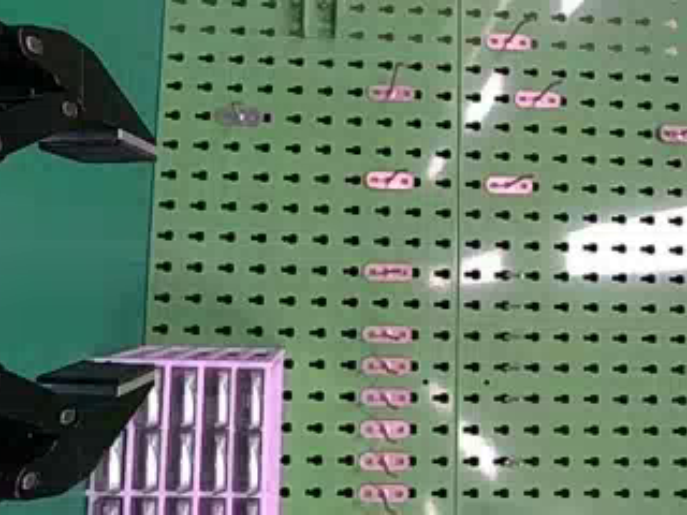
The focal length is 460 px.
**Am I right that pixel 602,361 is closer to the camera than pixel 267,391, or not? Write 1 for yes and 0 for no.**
0

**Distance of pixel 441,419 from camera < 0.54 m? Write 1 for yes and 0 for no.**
0

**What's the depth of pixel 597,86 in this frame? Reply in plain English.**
The camera is separated from pixel 597,86 by 0.776 m.

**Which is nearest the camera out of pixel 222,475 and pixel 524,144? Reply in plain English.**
In the comparison between pixel 222,475 and pixel 524,144, the closer to the camera is pixel 222,475.

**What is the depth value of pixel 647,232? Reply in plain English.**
The distance from the camera to pixel 647,232 comes out to 0.758 m.

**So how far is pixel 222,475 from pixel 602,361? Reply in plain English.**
The distance of pixel 222,475 from pixel 602,361 is about 0.603 m.

